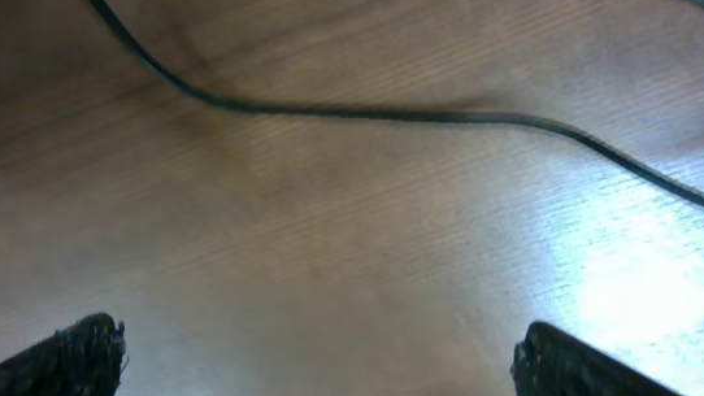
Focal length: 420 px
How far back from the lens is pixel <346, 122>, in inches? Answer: Estimated at 7.7in.
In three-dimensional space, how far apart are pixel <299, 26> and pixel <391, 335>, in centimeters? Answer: Roughly 16.0cm.
